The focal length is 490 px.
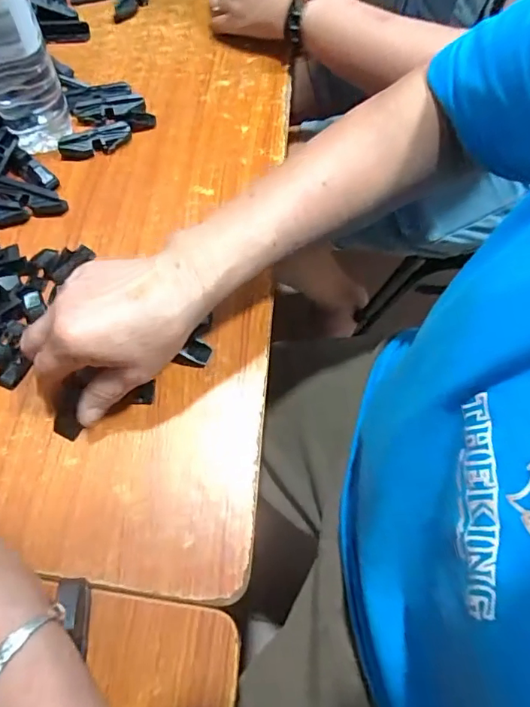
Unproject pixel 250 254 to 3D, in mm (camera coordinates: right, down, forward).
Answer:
(-10, -62, 303)

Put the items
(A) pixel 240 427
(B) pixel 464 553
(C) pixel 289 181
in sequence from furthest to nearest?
(A) pixel 240 427 → (C) pixel 289 181 → (B) pixel 464 553

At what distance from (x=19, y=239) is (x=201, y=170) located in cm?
18.4

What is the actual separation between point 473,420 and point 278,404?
231 millimetres

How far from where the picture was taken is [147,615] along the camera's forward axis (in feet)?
1.013

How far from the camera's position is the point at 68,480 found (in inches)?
13.30

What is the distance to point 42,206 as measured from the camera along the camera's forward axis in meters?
0.429

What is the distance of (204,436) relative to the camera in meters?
0.358

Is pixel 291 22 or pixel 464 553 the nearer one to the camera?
pixel 464 553

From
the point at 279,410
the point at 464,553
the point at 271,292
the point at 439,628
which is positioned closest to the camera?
the point at 464,553

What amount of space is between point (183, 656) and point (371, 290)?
0.767 m

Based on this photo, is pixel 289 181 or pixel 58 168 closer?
pixel 289 181

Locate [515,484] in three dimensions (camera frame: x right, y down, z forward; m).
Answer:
(0.101, 0.053, 0.226)

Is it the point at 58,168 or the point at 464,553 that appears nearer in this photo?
the point at 464,553

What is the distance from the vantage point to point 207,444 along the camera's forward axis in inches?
14.00

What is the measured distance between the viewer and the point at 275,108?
505mm

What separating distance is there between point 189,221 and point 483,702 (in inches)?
14.87

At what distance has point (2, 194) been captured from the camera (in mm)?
438

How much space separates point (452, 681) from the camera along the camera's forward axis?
251 mm

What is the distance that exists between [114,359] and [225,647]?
18.3cm

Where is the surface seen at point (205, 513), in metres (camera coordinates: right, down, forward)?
(-0.042, 0.105, 0.337)

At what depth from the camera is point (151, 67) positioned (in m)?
0.540
